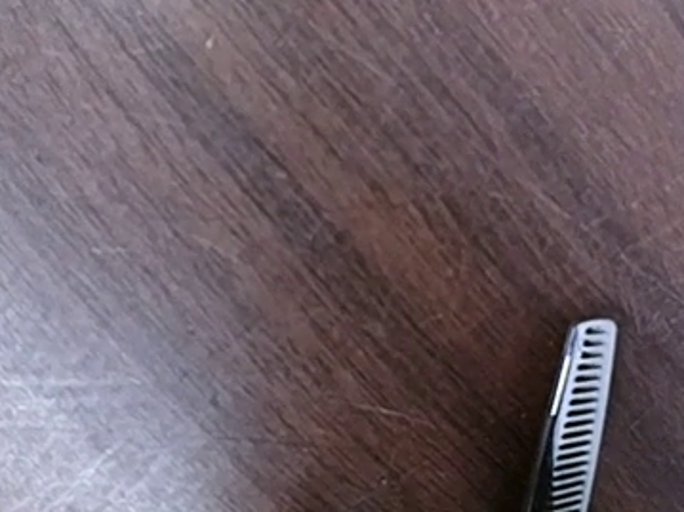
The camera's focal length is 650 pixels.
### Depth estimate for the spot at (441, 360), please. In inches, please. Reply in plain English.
The distance between the camera and the spot at (441, 360) comes out to 3.9 inches.

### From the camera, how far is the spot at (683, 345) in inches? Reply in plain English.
The distance between the camera and the spot at (683, 345) comes out to 3.9 inches.

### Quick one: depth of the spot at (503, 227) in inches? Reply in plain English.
The camera sees the spot at (503, 227) at a depth of 3.8 inches.

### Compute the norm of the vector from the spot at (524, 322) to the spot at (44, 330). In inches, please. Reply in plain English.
From the spot at (524, 322) to the spot at (44, 330) it is 3.0 inches.

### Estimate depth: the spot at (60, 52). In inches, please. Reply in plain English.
Measured from the camera, the spot at (60, 52) is 3.5 inches away.

